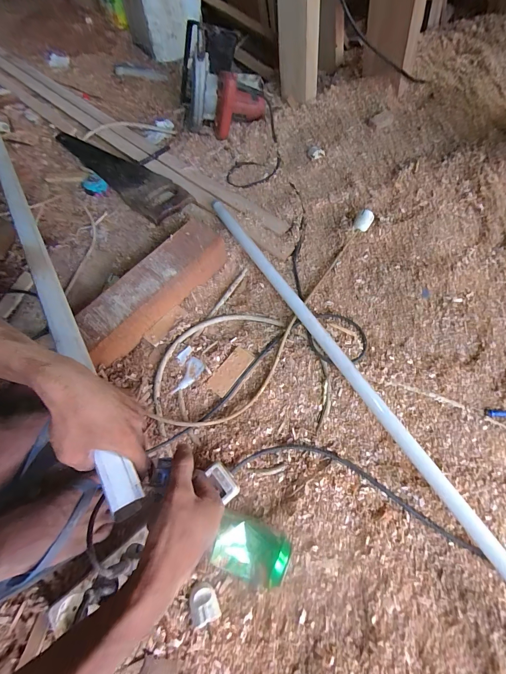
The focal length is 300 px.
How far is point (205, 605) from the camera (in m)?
0.370
